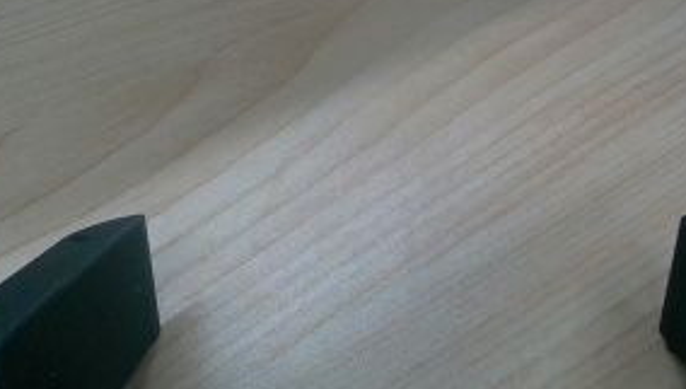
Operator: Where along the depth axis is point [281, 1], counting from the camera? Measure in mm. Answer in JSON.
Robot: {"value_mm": 204}
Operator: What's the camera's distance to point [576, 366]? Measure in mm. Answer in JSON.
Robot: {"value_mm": 115}
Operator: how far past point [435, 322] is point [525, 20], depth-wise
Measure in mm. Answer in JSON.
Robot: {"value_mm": 73}
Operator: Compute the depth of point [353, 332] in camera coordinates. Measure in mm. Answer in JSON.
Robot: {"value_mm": 121}
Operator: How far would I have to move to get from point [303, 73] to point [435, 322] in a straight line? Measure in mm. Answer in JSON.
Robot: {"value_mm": 96}
